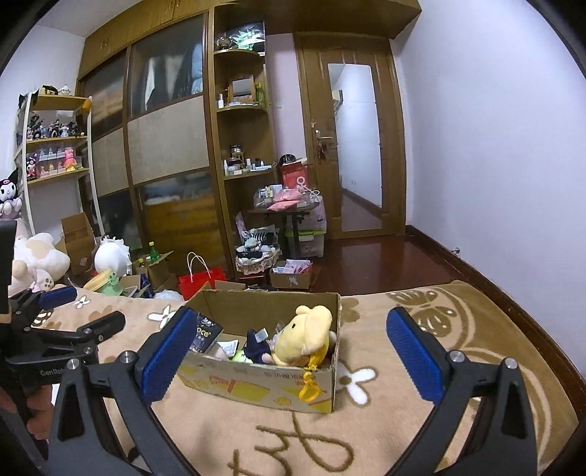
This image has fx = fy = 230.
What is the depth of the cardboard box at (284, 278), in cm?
134.6
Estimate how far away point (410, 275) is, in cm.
139.0
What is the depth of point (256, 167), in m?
1.439
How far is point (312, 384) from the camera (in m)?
0.202
